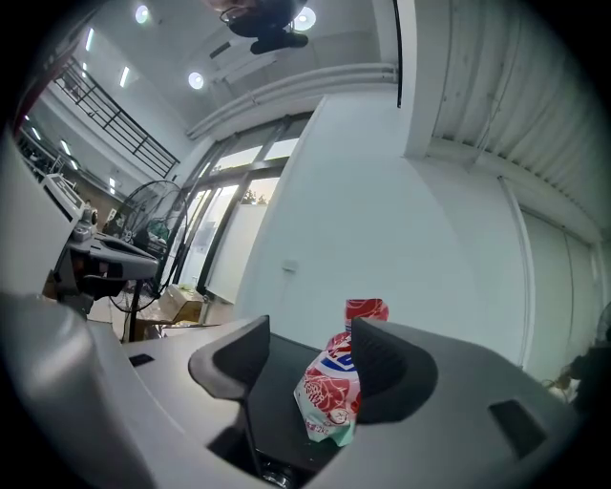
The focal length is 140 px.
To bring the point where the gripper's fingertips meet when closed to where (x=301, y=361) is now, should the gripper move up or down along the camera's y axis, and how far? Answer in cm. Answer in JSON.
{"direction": "down", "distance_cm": 34.3}

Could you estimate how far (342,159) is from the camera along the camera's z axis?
1.272 meters

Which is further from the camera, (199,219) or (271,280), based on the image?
(199,219)

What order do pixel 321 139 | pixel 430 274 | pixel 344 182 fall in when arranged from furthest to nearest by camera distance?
1. pixel 321 139
2. pixel 344 182
3. pixel 430 274

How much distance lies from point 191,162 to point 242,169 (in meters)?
2.645

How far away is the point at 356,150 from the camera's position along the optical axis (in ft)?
4.174

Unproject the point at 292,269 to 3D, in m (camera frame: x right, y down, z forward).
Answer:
(-0.112, 0.165, 1.016)

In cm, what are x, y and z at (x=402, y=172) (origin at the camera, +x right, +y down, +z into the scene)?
(81.6, -64.5, 104.7)

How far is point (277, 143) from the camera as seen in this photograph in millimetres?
2363

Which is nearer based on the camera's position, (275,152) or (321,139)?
(321,139)

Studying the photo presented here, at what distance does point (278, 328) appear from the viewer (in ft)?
2.952

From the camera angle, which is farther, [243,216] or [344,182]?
[243,216]

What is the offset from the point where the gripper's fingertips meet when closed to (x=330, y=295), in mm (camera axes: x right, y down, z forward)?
(150, 259, 782)

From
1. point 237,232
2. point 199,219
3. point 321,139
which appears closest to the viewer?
point 321,139

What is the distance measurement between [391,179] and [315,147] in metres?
0.925

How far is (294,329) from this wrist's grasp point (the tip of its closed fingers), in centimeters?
91.0

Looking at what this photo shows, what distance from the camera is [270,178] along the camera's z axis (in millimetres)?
2021

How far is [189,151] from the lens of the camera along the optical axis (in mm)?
3306

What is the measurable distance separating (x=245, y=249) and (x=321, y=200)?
1071mm

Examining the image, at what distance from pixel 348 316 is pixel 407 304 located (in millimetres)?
719

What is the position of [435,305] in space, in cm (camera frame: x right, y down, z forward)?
(77.9, 35.8, 67.8)

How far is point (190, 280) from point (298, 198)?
6.731 ft

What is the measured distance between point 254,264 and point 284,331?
0.563m

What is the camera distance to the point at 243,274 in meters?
1.107

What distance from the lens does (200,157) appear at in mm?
3310

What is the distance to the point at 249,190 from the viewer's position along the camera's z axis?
2.068 meters

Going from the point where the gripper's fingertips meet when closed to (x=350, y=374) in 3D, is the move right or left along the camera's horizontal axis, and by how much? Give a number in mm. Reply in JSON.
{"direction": "right", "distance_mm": 73}
